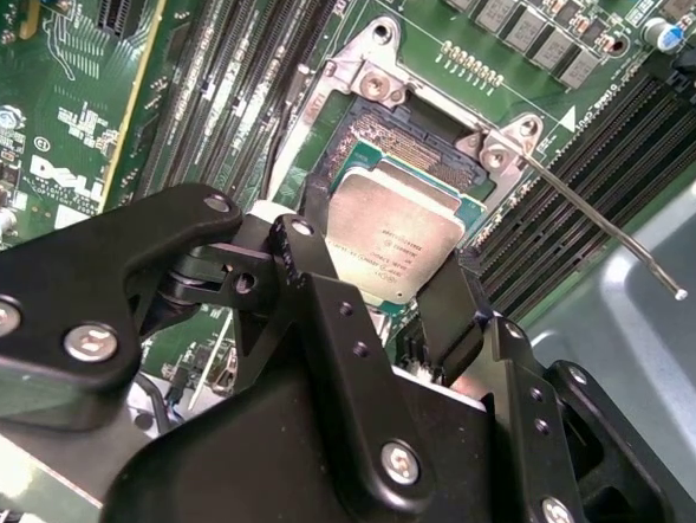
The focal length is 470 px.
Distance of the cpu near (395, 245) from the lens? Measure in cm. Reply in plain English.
It's 15 cm away.
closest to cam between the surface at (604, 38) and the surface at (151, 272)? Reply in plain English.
Closer: the surface at (151, 272)
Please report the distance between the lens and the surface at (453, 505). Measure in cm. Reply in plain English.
Its depth is about 7 cm.
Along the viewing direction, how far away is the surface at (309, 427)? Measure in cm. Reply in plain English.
About 7 cm from the camera.
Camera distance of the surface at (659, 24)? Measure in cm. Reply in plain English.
Maybe 13 cm.
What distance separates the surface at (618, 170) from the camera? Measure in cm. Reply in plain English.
Depth: 16 cm.
